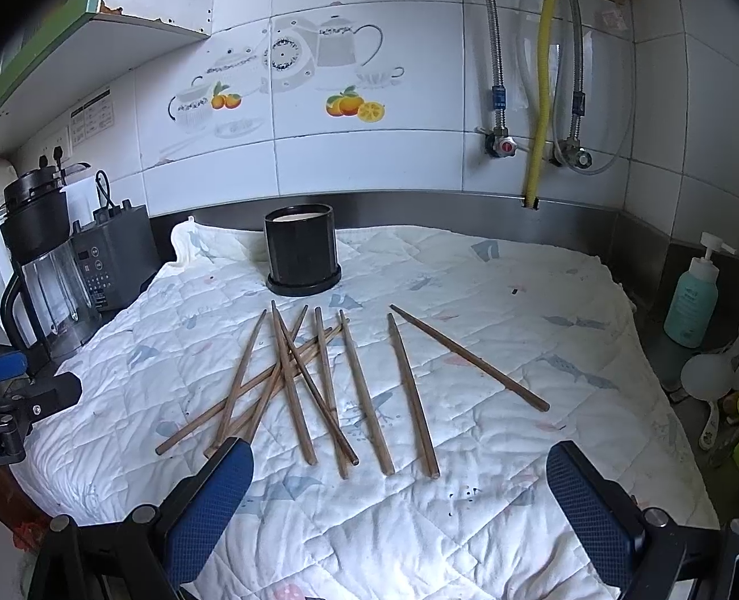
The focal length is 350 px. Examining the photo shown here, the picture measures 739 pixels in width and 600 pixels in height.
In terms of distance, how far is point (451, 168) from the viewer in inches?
22.25

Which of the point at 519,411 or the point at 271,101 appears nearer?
the point at 519,411

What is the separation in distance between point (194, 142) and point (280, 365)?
0.518 metres

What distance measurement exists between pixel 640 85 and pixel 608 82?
0.066 metres

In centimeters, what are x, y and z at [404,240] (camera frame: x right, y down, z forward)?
(5.9, -10.1, 58.8)

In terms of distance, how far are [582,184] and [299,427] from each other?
24.08 inches

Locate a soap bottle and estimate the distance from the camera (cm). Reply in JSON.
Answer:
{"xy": [692, 300], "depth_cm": 31.8}

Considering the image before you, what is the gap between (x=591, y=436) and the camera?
232mm

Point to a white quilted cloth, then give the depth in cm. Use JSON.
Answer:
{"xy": [510, 343], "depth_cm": 36.0}

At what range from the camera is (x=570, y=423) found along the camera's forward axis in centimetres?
25.0

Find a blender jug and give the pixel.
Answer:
(47,280)

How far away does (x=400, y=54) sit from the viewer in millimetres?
480

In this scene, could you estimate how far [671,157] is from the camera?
1.190ft

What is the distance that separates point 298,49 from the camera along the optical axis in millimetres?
488

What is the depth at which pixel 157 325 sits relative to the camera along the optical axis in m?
0.443

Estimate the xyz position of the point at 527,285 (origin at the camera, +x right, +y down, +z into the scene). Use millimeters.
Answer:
(233, -26, 479)

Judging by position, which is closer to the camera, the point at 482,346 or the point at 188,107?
the point at 482,346

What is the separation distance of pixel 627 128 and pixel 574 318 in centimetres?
41.9

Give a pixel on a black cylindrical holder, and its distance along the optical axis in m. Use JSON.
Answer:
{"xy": [301, 249], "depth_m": 0.468}

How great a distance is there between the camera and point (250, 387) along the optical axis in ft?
1.052
